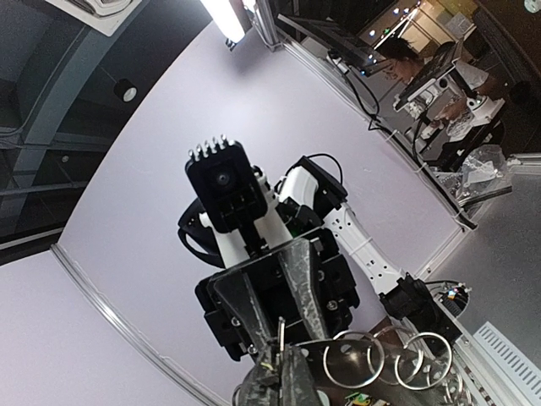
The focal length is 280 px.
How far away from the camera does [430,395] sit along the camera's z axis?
0.260 ft

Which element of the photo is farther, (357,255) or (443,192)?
(443,192)

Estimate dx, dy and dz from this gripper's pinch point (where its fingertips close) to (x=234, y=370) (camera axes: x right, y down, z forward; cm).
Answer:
(-14.8, 47.6, 74.2)

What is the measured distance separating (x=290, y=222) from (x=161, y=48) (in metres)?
2.597

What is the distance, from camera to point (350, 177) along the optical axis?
714 millimetres

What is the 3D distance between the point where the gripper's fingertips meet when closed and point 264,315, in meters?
0.040

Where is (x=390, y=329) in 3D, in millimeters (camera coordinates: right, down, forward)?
(281, 295, 634)

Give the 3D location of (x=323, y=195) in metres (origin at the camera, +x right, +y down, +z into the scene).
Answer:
(0.085, -0.030, 0.539)

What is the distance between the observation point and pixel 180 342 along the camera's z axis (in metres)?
0.841

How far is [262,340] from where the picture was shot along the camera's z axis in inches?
4.58

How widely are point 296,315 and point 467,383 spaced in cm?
39.7

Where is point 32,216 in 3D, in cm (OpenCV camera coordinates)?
(-256.5, 4.9, 219.6)

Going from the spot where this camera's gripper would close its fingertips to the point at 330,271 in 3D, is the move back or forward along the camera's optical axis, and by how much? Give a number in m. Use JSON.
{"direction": "forward", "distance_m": 0.087}

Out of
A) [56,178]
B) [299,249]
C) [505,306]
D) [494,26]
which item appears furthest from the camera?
[56,178]

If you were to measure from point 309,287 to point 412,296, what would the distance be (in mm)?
429

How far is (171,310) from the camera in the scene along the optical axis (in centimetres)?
82.6

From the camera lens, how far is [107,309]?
2.756 ft

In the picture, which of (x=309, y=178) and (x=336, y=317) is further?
(x=309, y=178)

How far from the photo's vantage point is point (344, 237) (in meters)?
0.526

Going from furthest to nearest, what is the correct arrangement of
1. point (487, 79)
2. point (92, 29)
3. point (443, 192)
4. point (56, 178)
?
point (56, 178)
point (92, 29)
point (487, 79)
point (443, 192)

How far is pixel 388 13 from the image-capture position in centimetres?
284.0

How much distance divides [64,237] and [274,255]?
40.68 inches

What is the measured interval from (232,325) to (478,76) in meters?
1.380

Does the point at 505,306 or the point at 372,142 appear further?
the point at 372,142

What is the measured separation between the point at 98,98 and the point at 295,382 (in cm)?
292.5

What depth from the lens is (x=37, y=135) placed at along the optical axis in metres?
1.745

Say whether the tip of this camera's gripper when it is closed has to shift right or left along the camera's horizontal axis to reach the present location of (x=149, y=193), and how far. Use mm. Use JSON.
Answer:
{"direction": "left", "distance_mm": 382}
